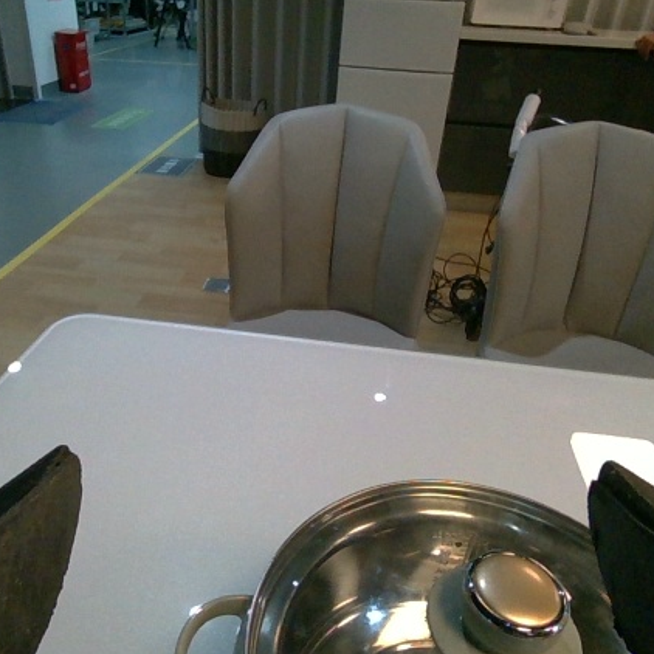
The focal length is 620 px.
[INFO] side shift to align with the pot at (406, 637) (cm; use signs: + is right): +8
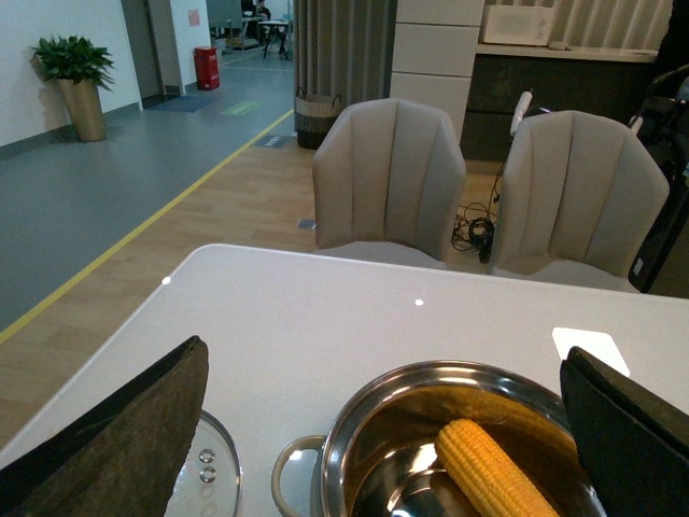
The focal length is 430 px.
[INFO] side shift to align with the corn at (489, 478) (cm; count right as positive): +11
